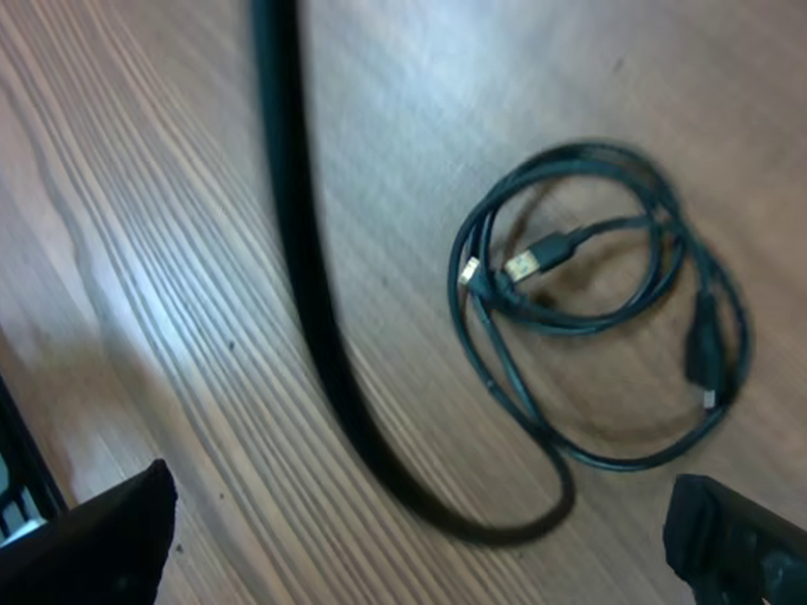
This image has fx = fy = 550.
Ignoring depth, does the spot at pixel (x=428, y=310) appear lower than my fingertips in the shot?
No.

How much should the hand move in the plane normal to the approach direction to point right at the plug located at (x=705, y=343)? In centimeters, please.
In the end effector's frame, pointing the fingers straight at the plug located at (x=705, y=343) calls for a shift of 12.8 cm to the right and 5.2 cm down.

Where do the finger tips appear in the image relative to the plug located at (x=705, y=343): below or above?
The finger tips appear below the plug located at (x=705, y=343) in the image.

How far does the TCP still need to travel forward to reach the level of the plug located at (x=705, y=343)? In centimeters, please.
The plug located at (x=705, y=343) lies ahead of the gripper tips, along the gripper axis, by 15.0 cm.

